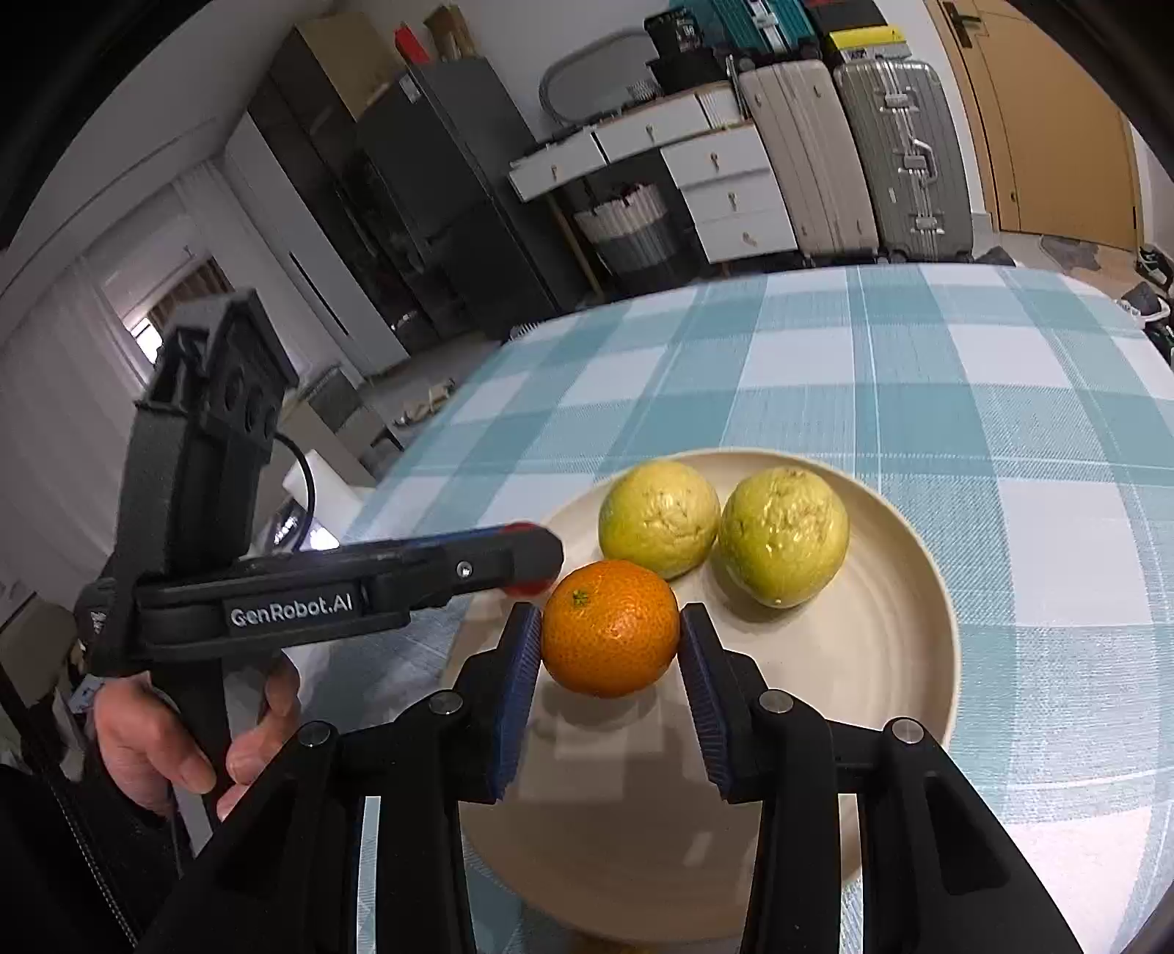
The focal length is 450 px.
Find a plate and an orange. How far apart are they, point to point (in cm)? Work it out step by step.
Plate: pixel (613, 833), depth ≈ 12.8 cm
Orange: pixel (609, 621), depth ≈ 11.4 cm
Gap across the image ≈ 8.5 cm
Depth gap = 12.8 - 11.4 = 1.4 cm
Distance = √(gap across the image² + depth gap²) = √(8.5² + 1.4²) = 8.6 cm
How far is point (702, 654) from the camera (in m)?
0.10
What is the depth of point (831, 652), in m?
0.14
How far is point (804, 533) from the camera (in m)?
0.13
